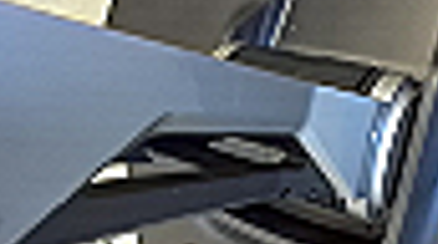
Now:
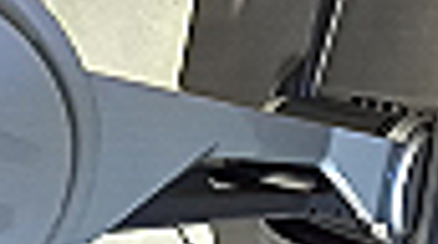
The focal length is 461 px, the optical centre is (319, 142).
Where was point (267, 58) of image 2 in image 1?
[218, 5]
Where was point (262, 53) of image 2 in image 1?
out of view
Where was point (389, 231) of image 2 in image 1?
[368, 205]
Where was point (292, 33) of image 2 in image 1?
out of view
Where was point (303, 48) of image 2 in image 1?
out of view
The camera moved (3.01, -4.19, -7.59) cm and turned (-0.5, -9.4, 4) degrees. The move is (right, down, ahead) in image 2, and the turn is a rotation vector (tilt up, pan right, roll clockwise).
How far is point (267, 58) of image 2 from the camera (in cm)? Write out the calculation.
Match in image 1: (218, 5)
Lens distortion: small
Without the rotation = (218, 5) rotated by (0.5, 9.4, -4) degrees = (286, 9)
Parallax in y = 9 - 58 = -49 px
Pixels from centre = 9 - 142 = -133 px
Depth = (focal length · move down - pixels from centre · move ahead) / parallax = (461 · (-4.19) - (-133) · (-7.59)) / (-49) = (-1931.59 - 1009.47) / (-49) = -2941.06 / (-49) = 60.0 cm
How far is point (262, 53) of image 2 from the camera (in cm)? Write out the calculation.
Match in image 1: out of view, so can't triangulate
Depth by eye ≈ 60.1 cm
